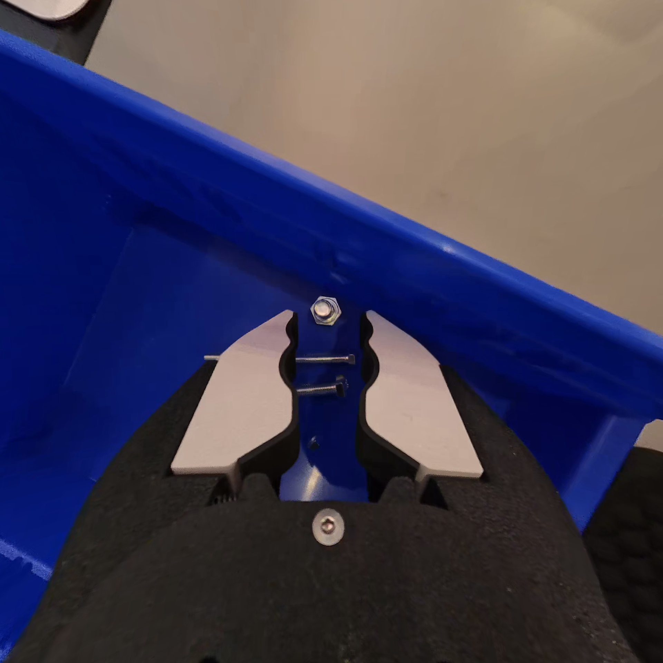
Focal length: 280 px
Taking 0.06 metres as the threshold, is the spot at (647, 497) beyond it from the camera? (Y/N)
Y
